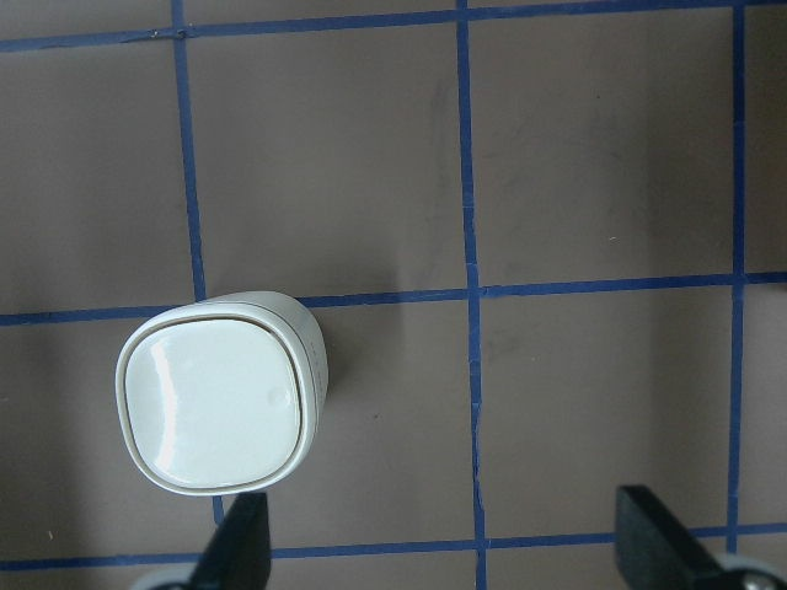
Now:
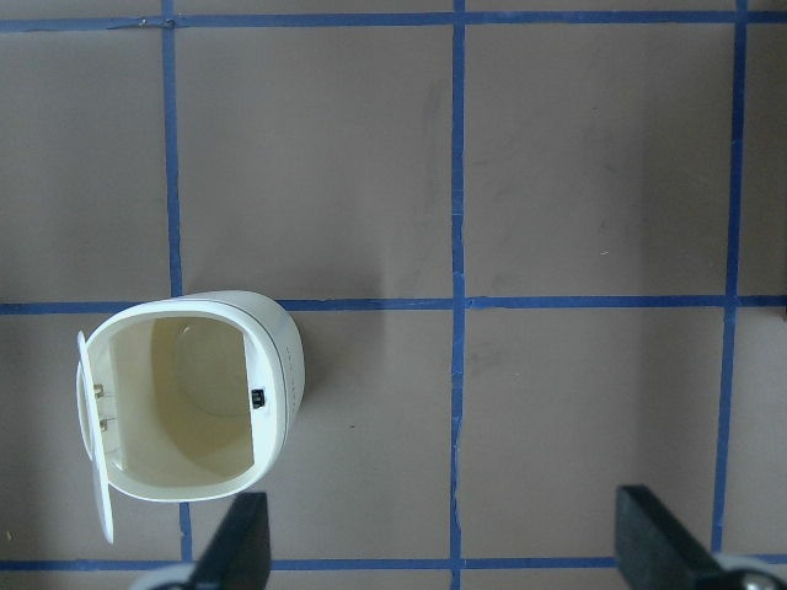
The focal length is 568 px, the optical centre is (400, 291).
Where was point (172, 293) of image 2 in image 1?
[196, 296]
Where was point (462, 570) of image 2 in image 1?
[488, 550]
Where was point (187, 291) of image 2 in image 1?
[210, 294]
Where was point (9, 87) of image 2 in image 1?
[28, 104]
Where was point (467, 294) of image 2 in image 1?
[481, 283]
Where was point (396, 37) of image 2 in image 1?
[401, 37]
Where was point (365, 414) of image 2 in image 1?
[387, 404]
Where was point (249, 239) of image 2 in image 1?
[267, 240]
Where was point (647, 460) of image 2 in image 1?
[662, 437]
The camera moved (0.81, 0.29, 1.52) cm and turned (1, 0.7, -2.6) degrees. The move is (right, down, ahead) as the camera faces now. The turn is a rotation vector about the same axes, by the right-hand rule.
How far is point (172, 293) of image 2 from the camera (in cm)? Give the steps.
Match in image 1: (196, 296)
Lens distortion: small
Corrected for the turn = (196, 296) rotated by (-1, -0.7, 2.6) degrees = (188, 296)
Disparity in x = 188 - 172 = 16 px
Pixels from centre = 188 - 400 = -212 px
Depth = (focal length * move right - pixels from centre * move ahead) / disparity = (568 * 0.81 - (-212) * 1.52) / 16 = (460.08 - (-322.24)) / 16 = 782.32 / 16 = 48.9 cm
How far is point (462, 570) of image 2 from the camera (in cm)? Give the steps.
Match in image 1: (488, 550)
Lens distortion: small
Corrected for the turn = (488, 550) rotated by (-1, -0.7, 2.6) degrees = (469, 565)
Disparity in x = 469 - 462 = 7 px, too small to triangulate
Estimated depth ≈ 51.5 cm
